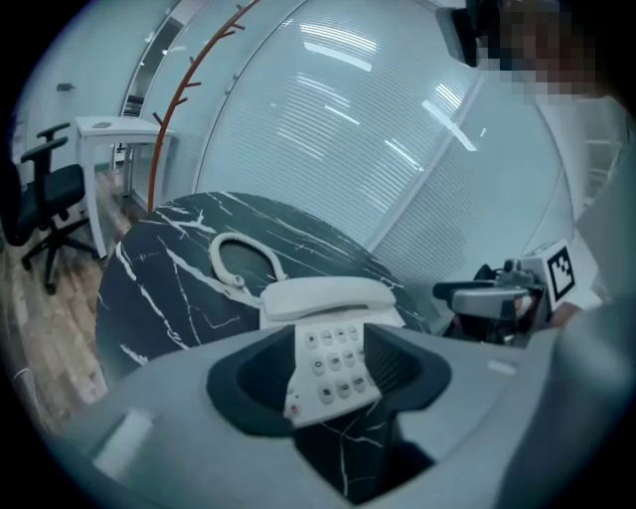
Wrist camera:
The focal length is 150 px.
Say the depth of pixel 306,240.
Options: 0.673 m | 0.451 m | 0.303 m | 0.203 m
0.451 m
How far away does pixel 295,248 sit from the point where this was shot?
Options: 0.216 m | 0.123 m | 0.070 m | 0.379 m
0.379 m
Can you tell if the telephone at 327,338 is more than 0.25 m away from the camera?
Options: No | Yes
No
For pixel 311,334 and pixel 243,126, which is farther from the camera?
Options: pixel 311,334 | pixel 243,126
pixel 243,126
